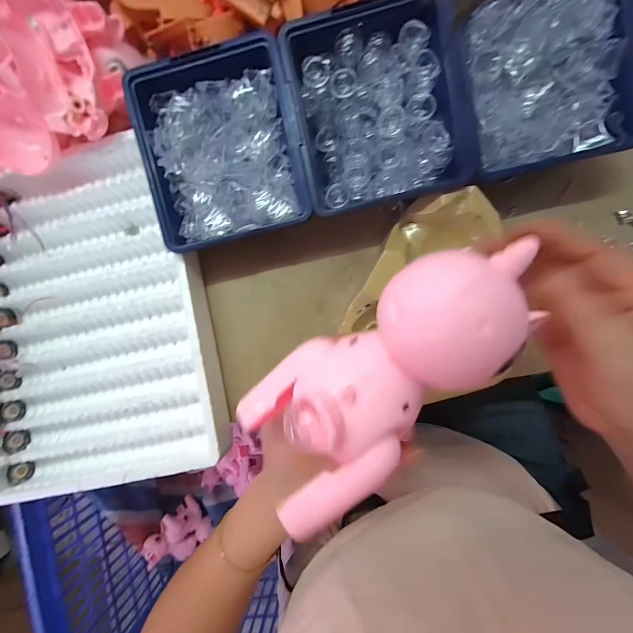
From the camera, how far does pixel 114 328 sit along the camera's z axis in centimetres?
34.3

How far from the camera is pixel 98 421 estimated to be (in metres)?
0.339

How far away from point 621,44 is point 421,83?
6.27 inches

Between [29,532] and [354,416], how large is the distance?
0.964 metres

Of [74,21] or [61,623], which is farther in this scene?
[61,623]

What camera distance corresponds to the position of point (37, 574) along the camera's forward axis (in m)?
0.693

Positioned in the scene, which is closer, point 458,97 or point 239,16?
point 458,97

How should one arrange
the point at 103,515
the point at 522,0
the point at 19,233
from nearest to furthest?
the point at 522,0 < the point at 19,233 < the point at 103,515

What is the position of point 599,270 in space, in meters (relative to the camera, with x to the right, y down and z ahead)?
(0.141, -0.023, 0.152)

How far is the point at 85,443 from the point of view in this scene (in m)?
0.318

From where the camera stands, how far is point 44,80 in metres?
0.292

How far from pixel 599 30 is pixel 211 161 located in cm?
34.6

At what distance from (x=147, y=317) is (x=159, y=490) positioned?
3.103 ft

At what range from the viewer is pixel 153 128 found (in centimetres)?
28.3

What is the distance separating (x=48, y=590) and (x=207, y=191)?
3.291 ft

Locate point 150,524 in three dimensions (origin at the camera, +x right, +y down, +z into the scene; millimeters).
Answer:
(-527, 660, 972)

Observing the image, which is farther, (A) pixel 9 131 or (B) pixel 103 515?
(B) pixel 103 515

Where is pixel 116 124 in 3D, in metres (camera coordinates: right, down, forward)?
(-0.203, -0.195, 0.311)

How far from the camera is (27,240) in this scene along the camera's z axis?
330 mm

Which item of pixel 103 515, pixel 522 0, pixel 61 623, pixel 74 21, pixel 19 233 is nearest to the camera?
pixel 522 0

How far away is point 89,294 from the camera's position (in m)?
0.337

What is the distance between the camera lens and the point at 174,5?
0.309 m
